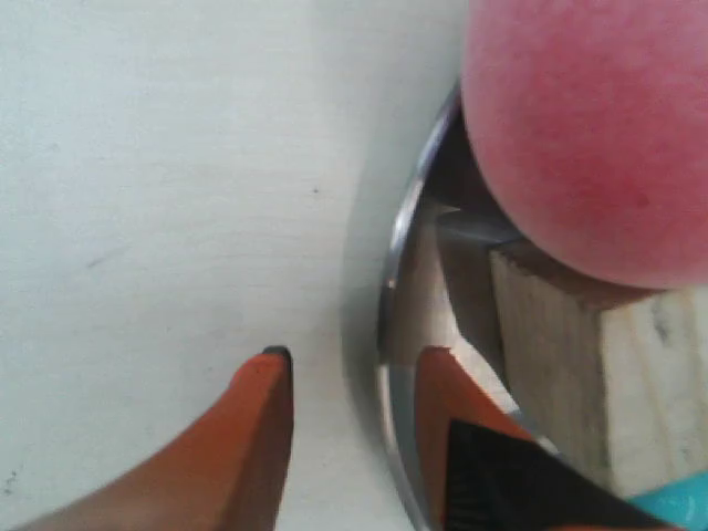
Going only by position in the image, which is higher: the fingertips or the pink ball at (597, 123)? the pink ball at (597, 123)
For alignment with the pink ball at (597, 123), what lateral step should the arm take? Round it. right: 4 cm
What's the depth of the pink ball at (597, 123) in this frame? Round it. 9 cm
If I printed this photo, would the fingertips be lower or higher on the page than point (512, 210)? lower
